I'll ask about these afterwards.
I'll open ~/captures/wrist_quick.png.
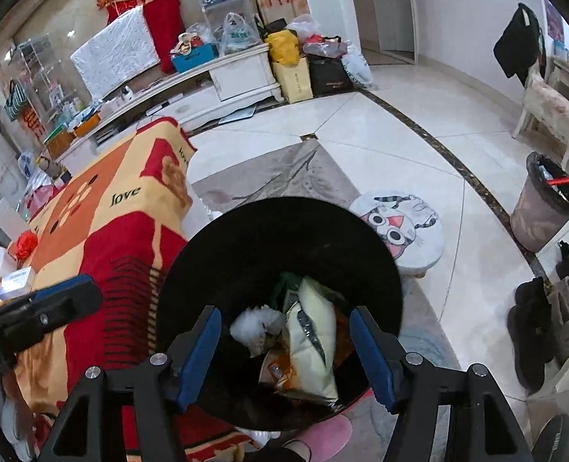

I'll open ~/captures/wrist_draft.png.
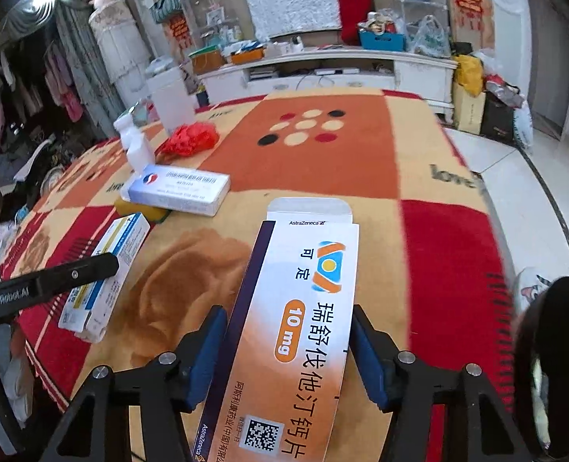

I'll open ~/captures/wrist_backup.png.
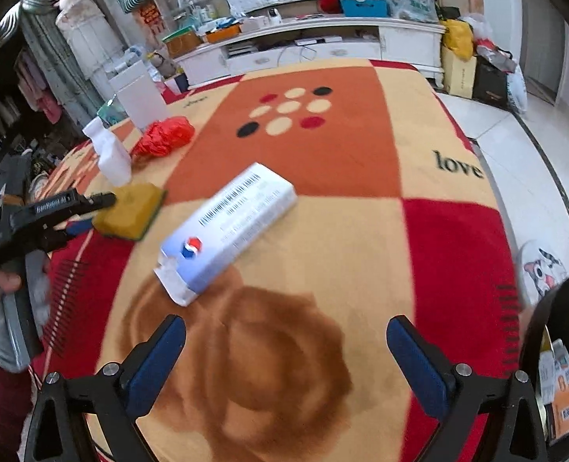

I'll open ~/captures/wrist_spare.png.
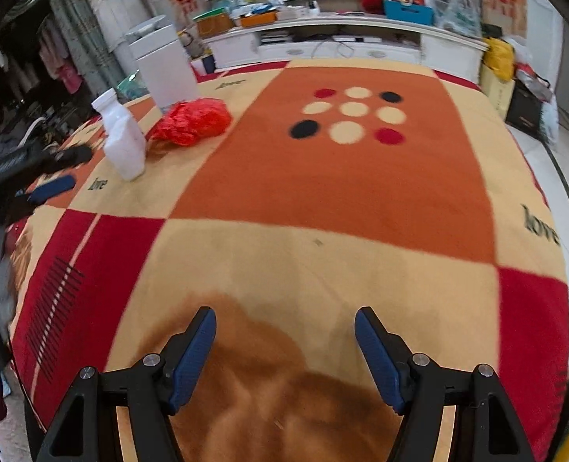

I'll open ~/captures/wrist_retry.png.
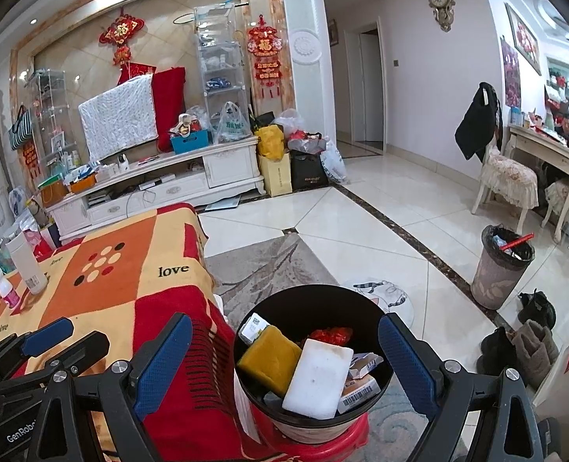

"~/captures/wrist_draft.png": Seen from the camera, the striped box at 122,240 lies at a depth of 16.9cm.
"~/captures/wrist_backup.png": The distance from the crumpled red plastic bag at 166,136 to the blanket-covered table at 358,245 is 27.8cm.
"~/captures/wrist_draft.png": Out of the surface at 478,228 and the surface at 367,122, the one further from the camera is the surface at 367,122.
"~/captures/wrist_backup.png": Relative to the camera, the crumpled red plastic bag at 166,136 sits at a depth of 28.2cm.
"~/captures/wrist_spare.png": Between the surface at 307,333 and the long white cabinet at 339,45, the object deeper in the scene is the long white cabinet at 339,45.
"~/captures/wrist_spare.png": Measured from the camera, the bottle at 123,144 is 20.9cm away.
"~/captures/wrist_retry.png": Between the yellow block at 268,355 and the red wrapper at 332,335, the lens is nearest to the yellow block.
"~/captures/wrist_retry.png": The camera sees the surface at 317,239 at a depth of 131.9cm.
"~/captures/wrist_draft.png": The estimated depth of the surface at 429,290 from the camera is 14.4cm.
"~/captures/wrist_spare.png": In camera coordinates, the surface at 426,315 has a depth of 11.2cm.
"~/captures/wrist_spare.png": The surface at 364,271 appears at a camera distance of 13.3cm.
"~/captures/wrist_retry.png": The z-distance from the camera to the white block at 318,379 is 22.1cm.
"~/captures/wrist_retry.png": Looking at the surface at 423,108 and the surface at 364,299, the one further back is the surface at 423,108.
